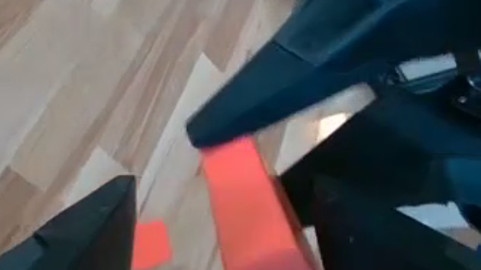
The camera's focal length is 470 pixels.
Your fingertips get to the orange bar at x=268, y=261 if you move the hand 0.00 metres right, 0.00 metres down and 0.02 metres back.
